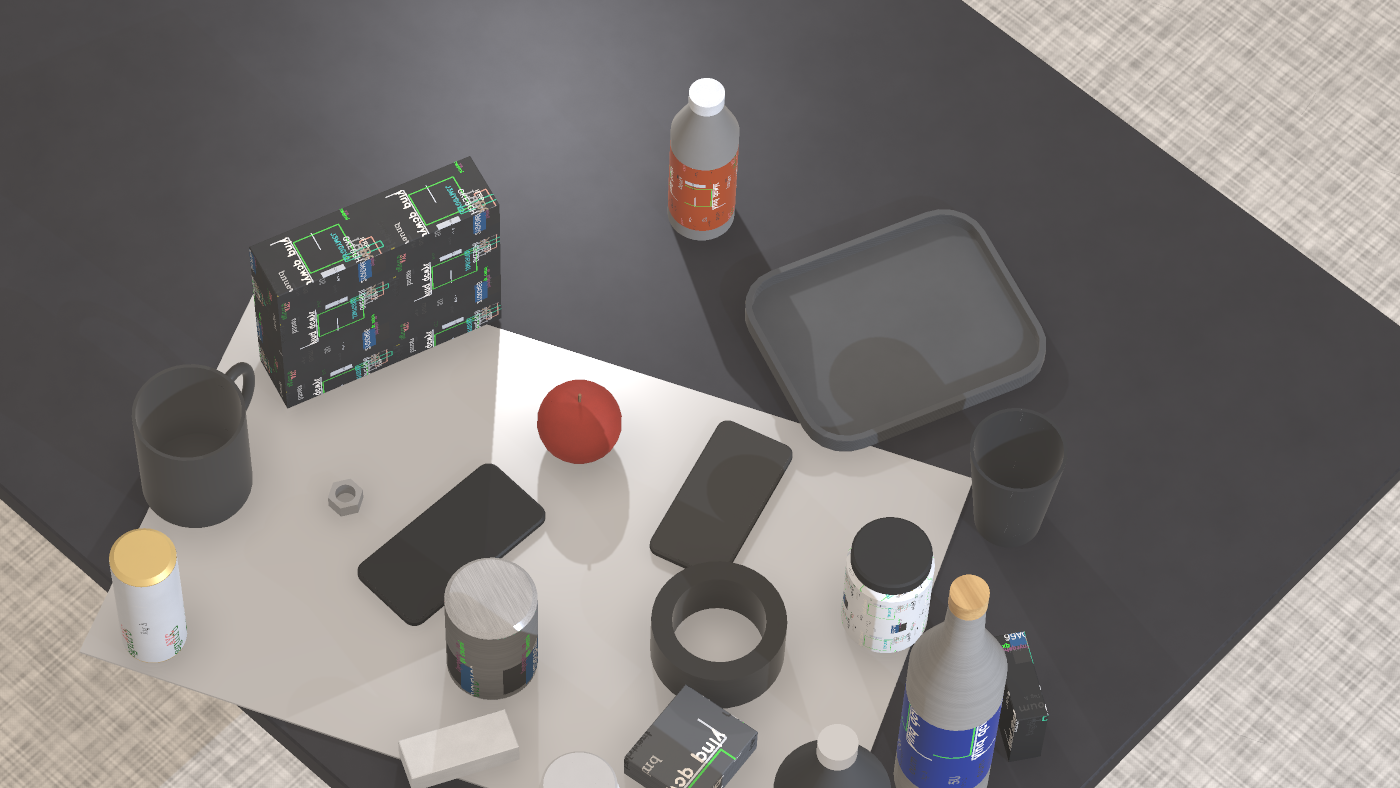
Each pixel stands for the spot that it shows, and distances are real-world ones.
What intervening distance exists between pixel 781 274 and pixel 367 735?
552 mm

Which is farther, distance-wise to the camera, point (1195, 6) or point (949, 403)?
point (1195, 6)

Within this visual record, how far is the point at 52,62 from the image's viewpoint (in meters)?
4.069

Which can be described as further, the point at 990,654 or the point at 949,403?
the point at 949,403

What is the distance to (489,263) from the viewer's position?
3.858m

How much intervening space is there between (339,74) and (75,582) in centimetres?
80.6

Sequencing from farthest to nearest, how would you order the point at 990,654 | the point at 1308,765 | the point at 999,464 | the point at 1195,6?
1. the point at 1195,6
2. the point at 1308,765
3. the point at 999,464
4. the point at 990,654

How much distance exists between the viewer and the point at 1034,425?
12.424 feet

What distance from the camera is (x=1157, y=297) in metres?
3.971

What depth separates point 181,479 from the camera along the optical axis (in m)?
3.757

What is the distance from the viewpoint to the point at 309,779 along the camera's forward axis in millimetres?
4540

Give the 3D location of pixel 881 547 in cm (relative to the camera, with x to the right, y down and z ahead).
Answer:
(14.5, 12.2, 370.4)

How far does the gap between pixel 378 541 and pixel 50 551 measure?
931 mm

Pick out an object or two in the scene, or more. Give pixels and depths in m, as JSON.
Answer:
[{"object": "jar", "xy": [887, 585], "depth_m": 3.687}]

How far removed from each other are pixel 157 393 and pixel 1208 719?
50.71 inches

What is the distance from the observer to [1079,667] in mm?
3780

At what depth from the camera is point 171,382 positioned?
3791 millimetres

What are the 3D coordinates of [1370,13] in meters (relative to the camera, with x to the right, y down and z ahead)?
(0.731, -0.415, 5.065)
